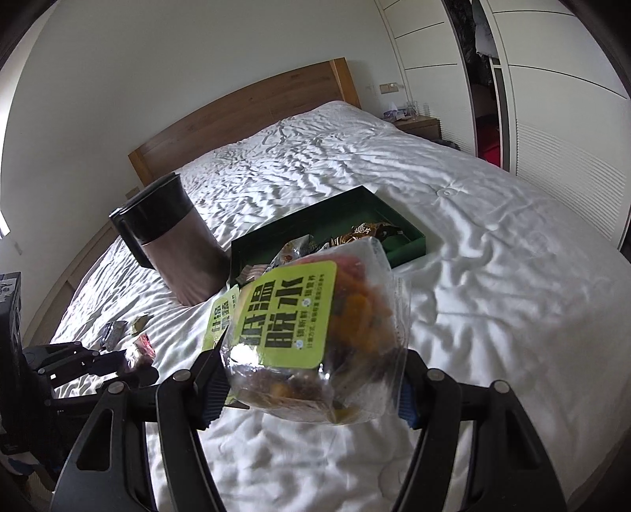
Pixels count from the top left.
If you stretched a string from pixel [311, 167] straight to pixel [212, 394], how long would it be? 79.4 centimeters
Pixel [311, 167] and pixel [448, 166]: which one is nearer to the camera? pixel [448, 166]
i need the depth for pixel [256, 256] 47.0 centimeters
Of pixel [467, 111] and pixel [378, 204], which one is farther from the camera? pixel [467, 111]
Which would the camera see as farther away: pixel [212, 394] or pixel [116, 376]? pixel [116, 376]
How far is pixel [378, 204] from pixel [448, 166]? 23.6 centimeters
